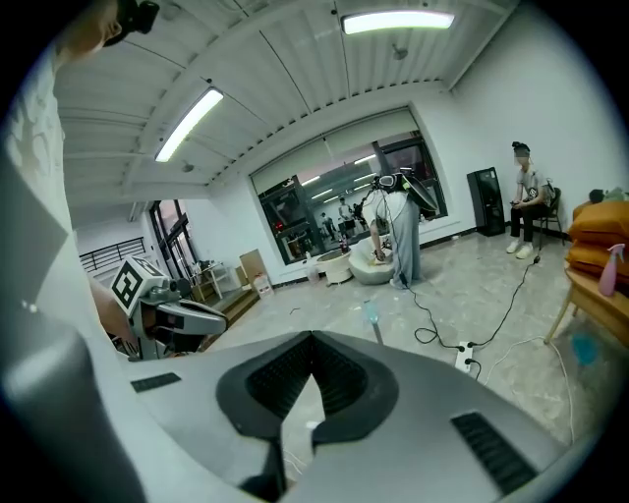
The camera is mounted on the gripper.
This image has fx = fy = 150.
Of pixel column 214, row 198 and pixel column 375, row 277, the lower depth value goes to pixel column 375, row 277.
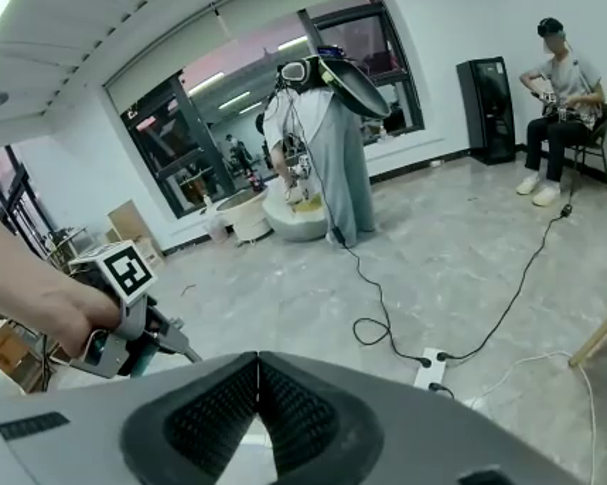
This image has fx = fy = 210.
Of pixel column 106, row 181 and pixel column 382, row 241, the lower depth value goes to pixel column 382, row 241.
